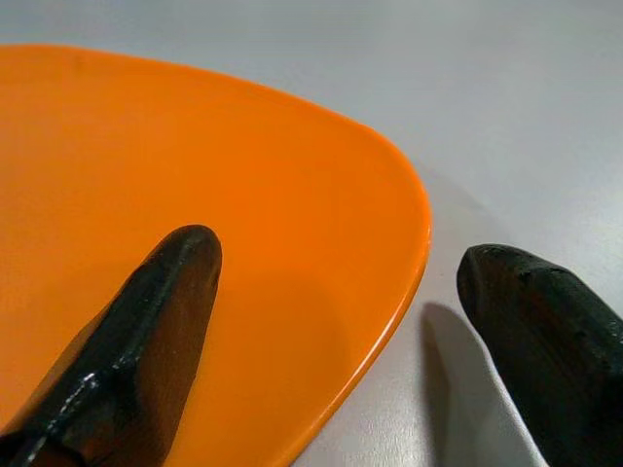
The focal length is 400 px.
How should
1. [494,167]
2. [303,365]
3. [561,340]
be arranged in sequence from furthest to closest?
[494,167] → [303,365] → [561,340]

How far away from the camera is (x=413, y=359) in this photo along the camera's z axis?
0.09 m

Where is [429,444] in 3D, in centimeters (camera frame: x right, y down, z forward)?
(2.5, 4.5, 8.3)

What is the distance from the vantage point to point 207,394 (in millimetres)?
84

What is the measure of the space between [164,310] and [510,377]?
67mm

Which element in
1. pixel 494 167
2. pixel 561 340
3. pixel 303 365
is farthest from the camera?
pixel 494 167

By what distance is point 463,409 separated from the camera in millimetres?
86

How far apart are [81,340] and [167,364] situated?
0.046ft

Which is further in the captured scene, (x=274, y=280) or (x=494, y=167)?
(x=494, y=167)

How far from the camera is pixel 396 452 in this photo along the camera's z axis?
8.1cm

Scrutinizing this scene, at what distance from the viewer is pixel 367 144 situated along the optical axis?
0.458 feet

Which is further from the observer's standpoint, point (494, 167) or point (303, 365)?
point (494, 167)

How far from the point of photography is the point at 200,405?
0.271ft

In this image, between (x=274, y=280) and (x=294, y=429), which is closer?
(x=294, y=429)

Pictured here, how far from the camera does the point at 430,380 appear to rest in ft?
0.29

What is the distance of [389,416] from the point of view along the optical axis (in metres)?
0.09

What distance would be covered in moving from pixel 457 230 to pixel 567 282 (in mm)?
54

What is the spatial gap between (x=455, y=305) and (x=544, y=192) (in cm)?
6.6

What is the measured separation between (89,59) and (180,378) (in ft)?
0.60

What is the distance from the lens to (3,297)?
0.346 feet

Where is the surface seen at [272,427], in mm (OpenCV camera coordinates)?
(-8, 38, 77)

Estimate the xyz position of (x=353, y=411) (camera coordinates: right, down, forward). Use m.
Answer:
(0.009, 0.039, 0.085)

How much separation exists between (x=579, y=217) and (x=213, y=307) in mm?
121
